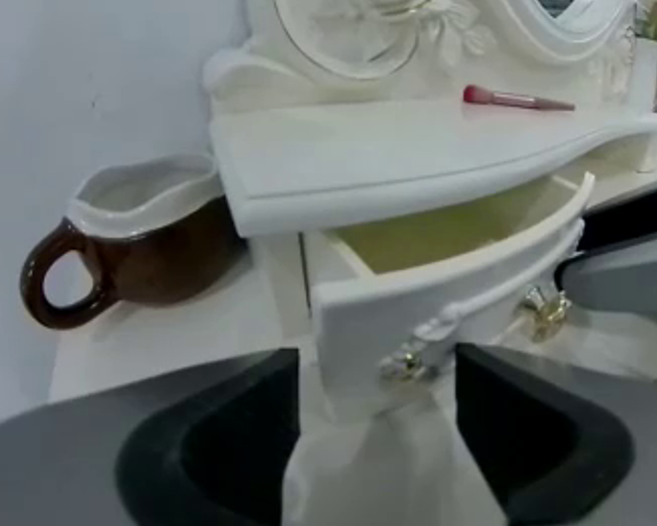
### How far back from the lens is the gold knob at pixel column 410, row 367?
9.9 cm.

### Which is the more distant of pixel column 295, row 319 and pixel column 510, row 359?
Pixel column 295, row 319.

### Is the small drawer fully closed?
No, the small drawer is open.

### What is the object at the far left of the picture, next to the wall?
It is a brown and white ceramic jug with a looped handle.

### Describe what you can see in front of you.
I see an ornate white dressing table against a pale wall, with a small curved drawer pulled open. A makeup brush lies on the shelf above the drawer, and a brown and white jug sits to the left. My gripper's dark fingertips are in the foreground.

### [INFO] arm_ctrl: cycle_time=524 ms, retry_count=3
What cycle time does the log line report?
The log line reports a cycle time of 524 ms.

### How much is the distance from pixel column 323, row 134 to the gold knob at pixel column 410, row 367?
11.0 cm.

